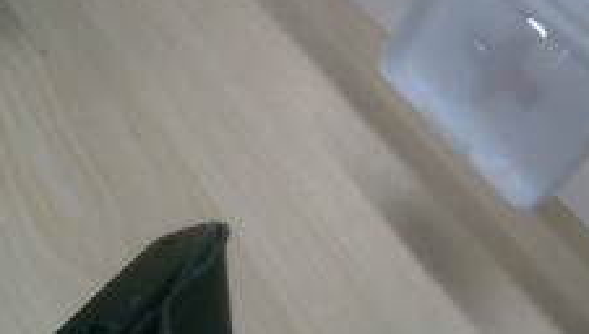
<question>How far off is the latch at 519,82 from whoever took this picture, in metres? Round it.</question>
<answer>0.15 meters</answer>
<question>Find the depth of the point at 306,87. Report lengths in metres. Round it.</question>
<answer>0.25 meters</answer>
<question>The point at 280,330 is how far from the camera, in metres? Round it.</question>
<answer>0.20 meters</answer>
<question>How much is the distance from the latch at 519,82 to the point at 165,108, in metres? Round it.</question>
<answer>0.16 meters</answer>
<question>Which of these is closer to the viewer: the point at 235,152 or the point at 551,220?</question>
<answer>the point at 551,220</answer>
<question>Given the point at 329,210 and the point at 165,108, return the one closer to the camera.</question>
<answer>the point at 329,210</answer>
